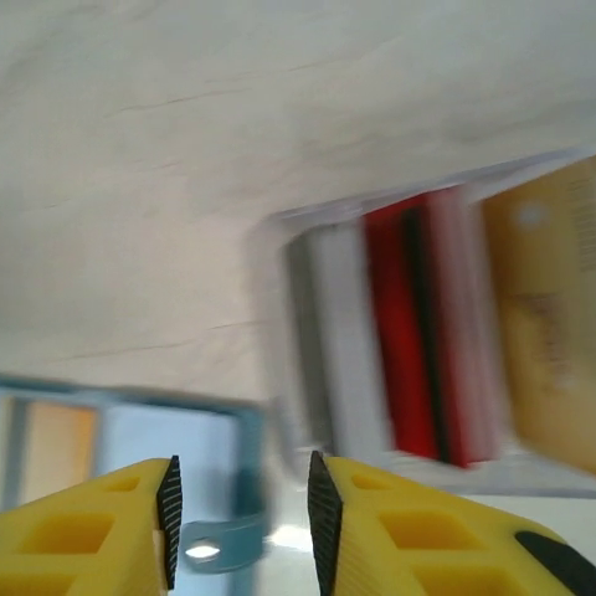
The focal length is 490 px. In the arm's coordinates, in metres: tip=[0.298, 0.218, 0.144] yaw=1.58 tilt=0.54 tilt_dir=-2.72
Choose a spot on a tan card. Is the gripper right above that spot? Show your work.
Tan card: at (559, 312)
Going straight down, the gripper lands at: (312, 385)
Error right in the image ≈ 0.078 m
Error up in the image ≈ 0.032 m
Image right, in the arm's axes = (cos(yaw), sin(yaw)) = (cos(1.58), sin(1.58)) = (-0.009, 1.000)
Image up, in the arm's axes = (-sin(yaw), cos(yaw)) = (-1.000, -0.009)
Move = error right * image right + error up * image up = 0.078 * (-0.009, 1.000) + 0.032 * (-1.000, -0.009) = (-0.033, 0.078) m
Goal = tip + move = (0.298, 0.218) + (-0.033, 0.078) = (0.265, 0.296) m
Length of the move = sqrt((-0.033)^2 + 0.078^2) = 0.085 m
Lined up (within 0.02 m)? 0.085 >= 0.02, so no
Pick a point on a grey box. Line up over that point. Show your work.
Grey box: at (323, 323)
Going straight down, the gripper lands at: (312, 385)
Error right in the image ≈ 0.005 m
Error up in the image ≈ 0.029 m
Image right, in the arm's axes = (cos(yaw), sin(yaw)) = (cos(1.58), sin(1.58)) = (-0.009, 1.000)
Image up, in the arm's axes = (-sin(yaw), cos(yaw)) = (-1.000, -0.009)
Move = error right * image right + error up * image up = 0.005 * (-0.009, 1.000) + 0.029 * (-1.000, -0.009) = (-0.029, 0.005) m
Goal = tip + move = (0.298, 0.218) + (-0.029, 0.005) = (0.269, 0.223) m
Length of the move = sqrt((-0.029)^2 + 0.005^2) = 0.029 m
Lined up before moving (within 0.02 m)? 0.029 >= 0.02, so no
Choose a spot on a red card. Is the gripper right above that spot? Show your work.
Red card: at (404, 337)
Going straight down, the gripper lands at: (312, 385)
Error right in the image ≈ 0.036 m
Error up in the image ≈ 0.025 m
Image right, in the arm's axes = (cos(yaw), sin(yaw)) = (cos(1.58), sin(1.58)) = (-0.009, 1.000)
Image up, in the arm's axes = (-sin(yaw), cos(yaw)) = (-1.000, -0.009)
Move = error right * image right + error up * image up = 0.036 * (-0.009, 1.000) + 0.025 * (-1.000, -0.009) = (-0.025, 0.036) m
Goal = tip + move = (0.298, 0.218) + (-0.025, 0.036) = (0.273, 0.254) m
Length of the move = sqrt((-0.025)^2 + 0.036^2) = 0.044 m
Lined up (within 0.02 m)? 0.044 >= 0.02, so no
